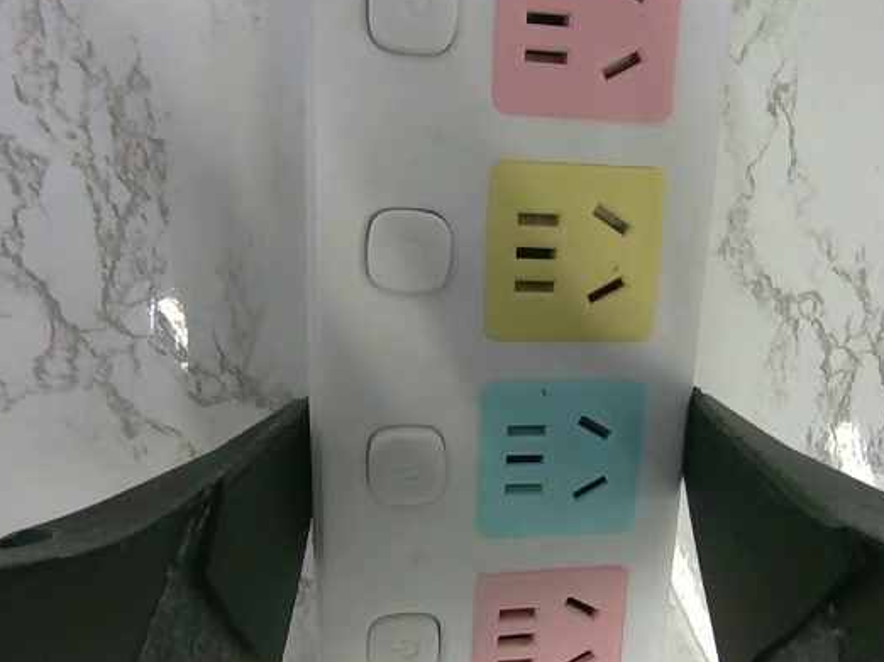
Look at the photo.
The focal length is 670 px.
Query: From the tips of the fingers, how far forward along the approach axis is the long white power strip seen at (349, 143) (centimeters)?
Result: 1.8
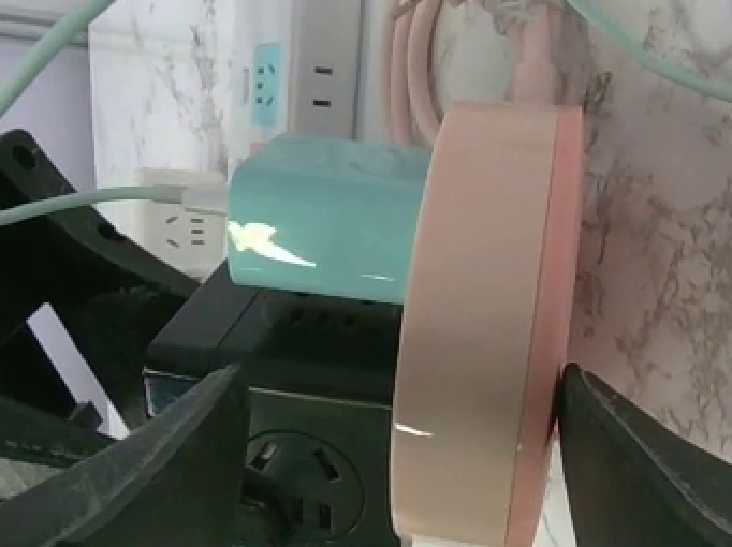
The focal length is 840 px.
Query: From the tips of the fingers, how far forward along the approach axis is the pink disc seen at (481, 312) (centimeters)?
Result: 0.8
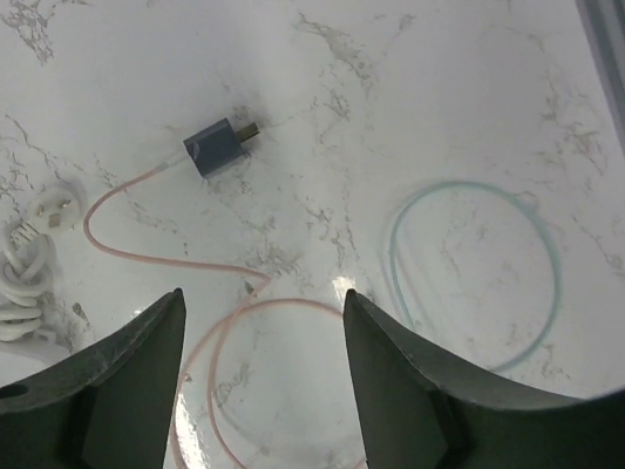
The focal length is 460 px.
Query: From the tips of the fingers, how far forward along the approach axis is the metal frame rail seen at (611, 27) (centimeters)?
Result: 24.1
